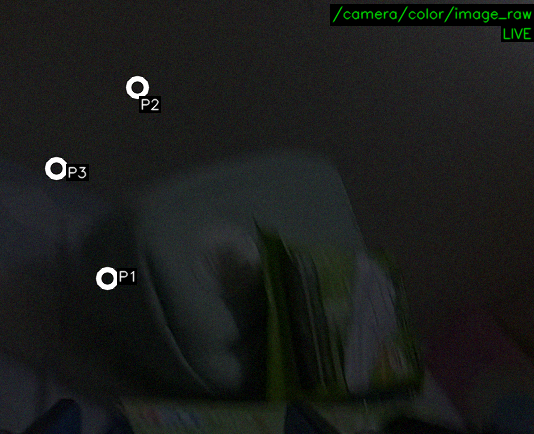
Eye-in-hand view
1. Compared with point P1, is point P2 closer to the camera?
no
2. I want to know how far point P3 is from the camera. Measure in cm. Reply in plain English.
It's 37.3 centimetres away.
